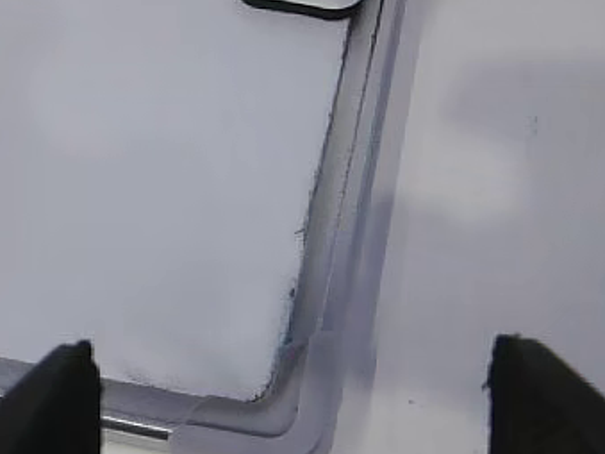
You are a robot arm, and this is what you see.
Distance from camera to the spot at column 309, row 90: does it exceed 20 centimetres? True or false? true
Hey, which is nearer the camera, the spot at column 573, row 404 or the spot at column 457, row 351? the spot at column 573, row 404
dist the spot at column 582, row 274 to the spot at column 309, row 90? 12.6 centimetres
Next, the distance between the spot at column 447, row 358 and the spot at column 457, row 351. 0.5 centimetres
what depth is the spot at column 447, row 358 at 31.1 centimetres
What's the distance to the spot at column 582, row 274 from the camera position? 32.6 centimetres
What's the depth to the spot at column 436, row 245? 33.1 centimetres
